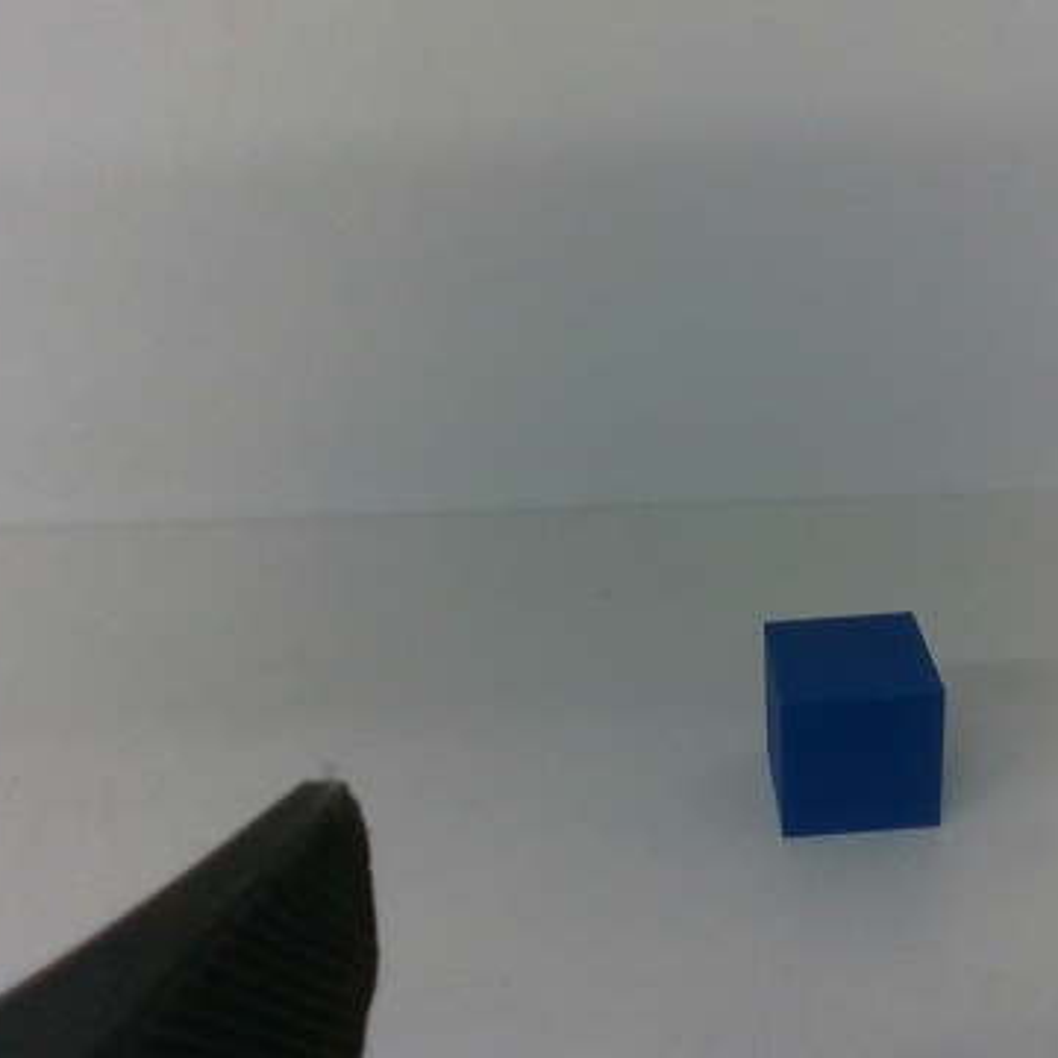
The estimated width of the blue cube is five centimetres.
The blue cube is at a depth of thirty-nine centimetres.
